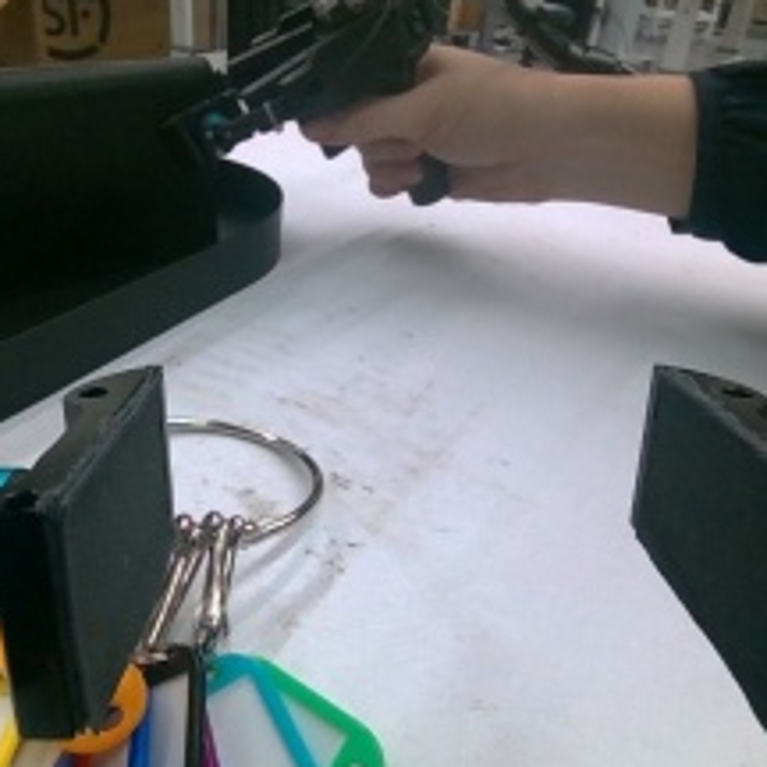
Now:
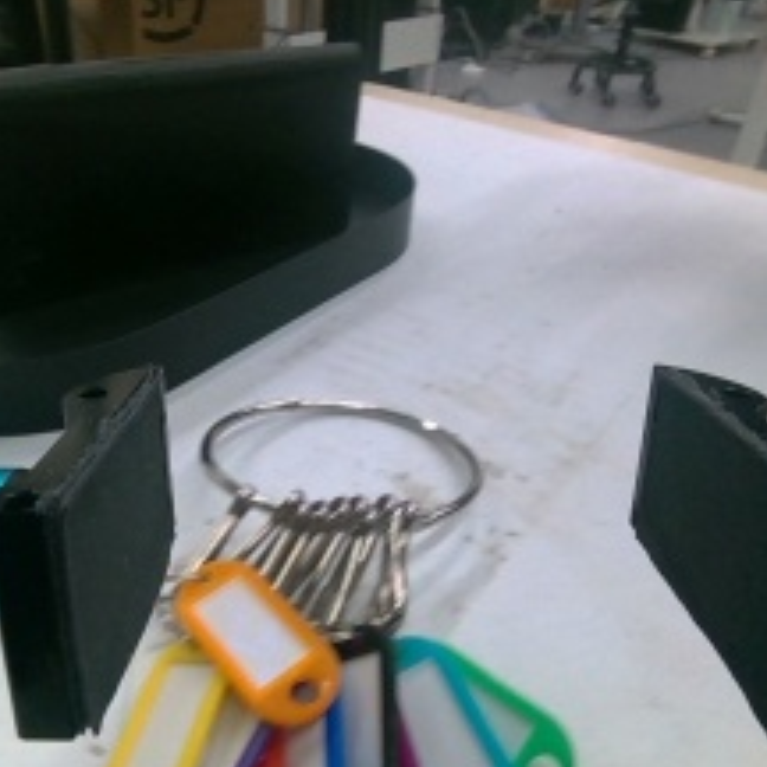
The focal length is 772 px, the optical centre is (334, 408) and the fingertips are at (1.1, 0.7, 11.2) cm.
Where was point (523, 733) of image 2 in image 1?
[336, 745]
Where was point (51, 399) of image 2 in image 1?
out of view
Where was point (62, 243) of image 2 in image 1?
out of view
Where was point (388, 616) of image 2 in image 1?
[204, 634]
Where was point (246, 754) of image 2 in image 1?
out of view
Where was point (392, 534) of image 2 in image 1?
[217, 551]
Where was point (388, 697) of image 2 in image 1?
[195, 719]
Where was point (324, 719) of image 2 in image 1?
[129, 745]
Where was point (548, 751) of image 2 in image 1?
[359, 761]
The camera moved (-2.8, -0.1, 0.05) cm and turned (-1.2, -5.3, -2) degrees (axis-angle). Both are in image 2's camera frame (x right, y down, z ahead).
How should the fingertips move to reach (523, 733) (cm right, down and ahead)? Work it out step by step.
Match in image 1: (336, 745)
Lens distortion: small
With the camera's turn undone = (336, 745) rotated by (1.2, 5.3, 2) degrees = (396, 728)
Disparity in x = 396 - 523 = -127 px
Pixels from centre = 396 - 334 = 62 px
Depth = (focal length * move right - pixels from centre * move ahead) / disparity = (772 * (-2.8) - 62 * 0.05) / (-127) = (-2161.6 - 3.1) / (-127) = -2164.7 / (-127) = 17.0 cm
Right of the camera = (x - centre x) * depth / focal length = (523 - 334) * 17.0 / 772 = 4.2 cm
Down from the camera = (y - centre y) * depth / focal length = (733 - 408) * 17.0 / 772 = 7.2 cm
Offset = (right, down, depth) - fingertips = (4.2, 7.2, 17.0) - (1.1, 0.7, 11.2) = (3.1, 6.5, 5.8) cm
If I closed now, would that point be between the fingertips? no
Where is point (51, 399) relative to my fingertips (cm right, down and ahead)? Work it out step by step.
Match in image 1: out of view, so can't triangulate
Depth by eye ~ 25.7 cm
Right of the camera = (x - centre x) * depth / focal length = (51 - 334) * 25.7 / 772 = -9.4 cm
Down from the camera = (y - centre y) * depth / focal length = (399 - 408) * 25.7 / 772 = -0.3 cm
Offset = (right, down, depth) - fingertips = (-9.4, -0.3, 25.7) - (1.1, 0.7, 11.2) = (-10.5, -1.0, 14.5) cm
If I closed now, would that point be between the fingertips? no
